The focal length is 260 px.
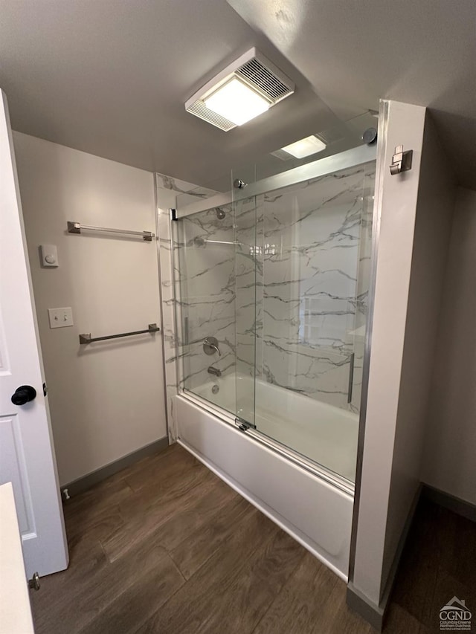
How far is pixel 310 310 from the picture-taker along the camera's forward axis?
7.18 ft

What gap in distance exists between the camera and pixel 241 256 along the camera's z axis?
7.97 feet

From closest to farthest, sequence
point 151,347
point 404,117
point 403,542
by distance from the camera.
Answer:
point 404,117
point 403,542
point 151,347

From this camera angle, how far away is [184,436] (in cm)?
224

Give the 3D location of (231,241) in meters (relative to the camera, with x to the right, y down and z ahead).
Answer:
(-0.06, -0.69, 2.37)

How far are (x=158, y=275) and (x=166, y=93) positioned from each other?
3.92 ft

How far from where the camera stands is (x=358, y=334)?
6.29 ft

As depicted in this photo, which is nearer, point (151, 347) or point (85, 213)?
point (85, 213)

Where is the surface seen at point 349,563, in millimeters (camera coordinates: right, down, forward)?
(504, 1113, 1157)

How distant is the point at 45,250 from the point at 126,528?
1.72m

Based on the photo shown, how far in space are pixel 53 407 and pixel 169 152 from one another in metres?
1.79

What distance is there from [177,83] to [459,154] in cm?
121

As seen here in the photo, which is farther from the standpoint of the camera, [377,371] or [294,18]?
[377,371]

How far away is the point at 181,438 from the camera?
2293mm

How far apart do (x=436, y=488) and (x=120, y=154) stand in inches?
119

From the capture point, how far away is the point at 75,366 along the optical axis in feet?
5.59

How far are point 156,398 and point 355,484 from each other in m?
1.62

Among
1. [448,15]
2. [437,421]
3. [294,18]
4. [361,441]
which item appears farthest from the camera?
[437,421]

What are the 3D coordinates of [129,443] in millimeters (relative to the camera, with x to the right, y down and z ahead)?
(-863, 1002, 2035)

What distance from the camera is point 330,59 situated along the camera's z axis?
0.74 meters

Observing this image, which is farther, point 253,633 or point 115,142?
point 115,142

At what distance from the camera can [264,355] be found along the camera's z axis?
2514 millimetres

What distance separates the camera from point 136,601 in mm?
1180
